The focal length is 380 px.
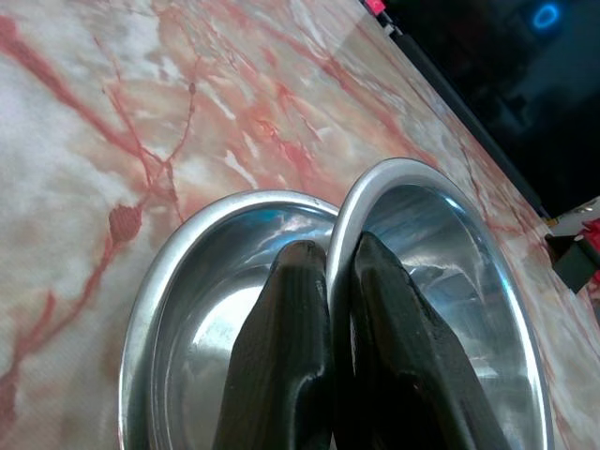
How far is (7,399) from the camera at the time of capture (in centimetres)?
11.5

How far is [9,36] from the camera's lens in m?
0.186

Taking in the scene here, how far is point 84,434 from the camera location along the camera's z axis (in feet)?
0.400

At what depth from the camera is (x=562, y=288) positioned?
591 mm

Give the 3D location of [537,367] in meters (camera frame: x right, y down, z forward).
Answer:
(0.095, 0.058, 0.151)

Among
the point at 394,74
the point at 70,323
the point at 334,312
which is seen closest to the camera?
the point at 334,312

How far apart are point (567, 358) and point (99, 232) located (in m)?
0.510

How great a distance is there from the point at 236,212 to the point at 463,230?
0.094 meters

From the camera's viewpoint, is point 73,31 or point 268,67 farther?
point 268,67

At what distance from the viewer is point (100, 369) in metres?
0.134

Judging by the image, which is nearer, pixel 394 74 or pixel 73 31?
pixel 73 31

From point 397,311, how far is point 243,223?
109mm

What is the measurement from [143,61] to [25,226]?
14.0 cm

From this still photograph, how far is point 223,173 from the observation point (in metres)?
0.230

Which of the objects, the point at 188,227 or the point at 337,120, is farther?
the point at 337,120

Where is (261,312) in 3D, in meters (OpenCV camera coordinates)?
(-0.008, 0.016, 0.068)

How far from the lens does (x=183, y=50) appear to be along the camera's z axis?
27.1 cm

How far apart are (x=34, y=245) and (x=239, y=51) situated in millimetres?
244

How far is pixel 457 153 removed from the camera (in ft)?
1.990

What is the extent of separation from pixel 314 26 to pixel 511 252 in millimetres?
401

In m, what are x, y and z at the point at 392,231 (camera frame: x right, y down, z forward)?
(0.035, 0.003, 0.147)

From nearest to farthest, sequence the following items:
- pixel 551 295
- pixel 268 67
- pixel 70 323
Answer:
pixel 70 323, pixel 268 67, pixel 551 295

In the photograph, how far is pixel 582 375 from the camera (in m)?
0.443
